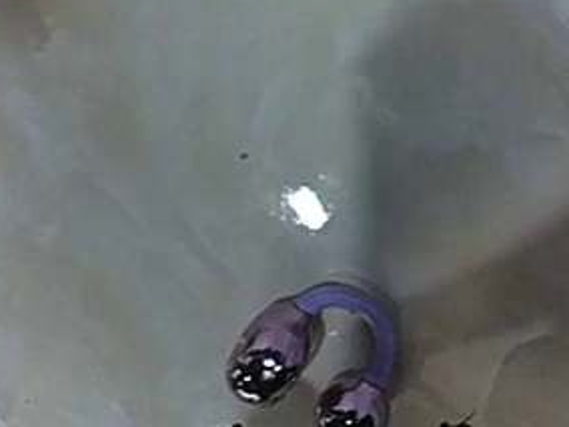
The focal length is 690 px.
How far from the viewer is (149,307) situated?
0.134 meters

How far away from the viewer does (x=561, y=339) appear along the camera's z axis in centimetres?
10.1

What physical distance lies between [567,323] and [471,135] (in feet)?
0.110

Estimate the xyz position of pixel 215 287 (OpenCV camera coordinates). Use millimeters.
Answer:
(-13, 14, 126)

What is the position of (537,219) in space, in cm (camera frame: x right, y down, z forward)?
(3.8, 0.2, 9.8)

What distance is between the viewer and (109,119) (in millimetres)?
127

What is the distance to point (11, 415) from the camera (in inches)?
6.52

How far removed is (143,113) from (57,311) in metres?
0.053

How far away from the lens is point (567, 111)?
92 mm

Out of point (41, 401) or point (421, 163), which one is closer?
point (421, 163)

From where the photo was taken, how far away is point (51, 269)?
144 millimetres

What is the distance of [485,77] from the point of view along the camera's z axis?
0.315 ft

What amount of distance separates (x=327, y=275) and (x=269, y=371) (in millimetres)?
20

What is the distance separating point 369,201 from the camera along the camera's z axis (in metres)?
0.109

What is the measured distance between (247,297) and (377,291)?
2.5 cm

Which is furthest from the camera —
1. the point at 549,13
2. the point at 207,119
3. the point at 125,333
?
the point at 125,333

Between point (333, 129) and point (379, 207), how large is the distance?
0.048 feet

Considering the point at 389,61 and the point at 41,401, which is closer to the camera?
the point at 389,61

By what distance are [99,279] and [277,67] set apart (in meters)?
0.060

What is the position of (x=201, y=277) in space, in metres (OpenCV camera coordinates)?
(-0.015, 0.012, 0.127)

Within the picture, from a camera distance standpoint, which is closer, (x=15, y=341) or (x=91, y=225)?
(x=91, y=225)

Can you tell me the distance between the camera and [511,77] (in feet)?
0.310

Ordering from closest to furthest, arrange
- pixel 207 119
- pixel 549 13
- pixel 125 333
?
pixel 549 13 < pixel 207 119 < pixel 125 333
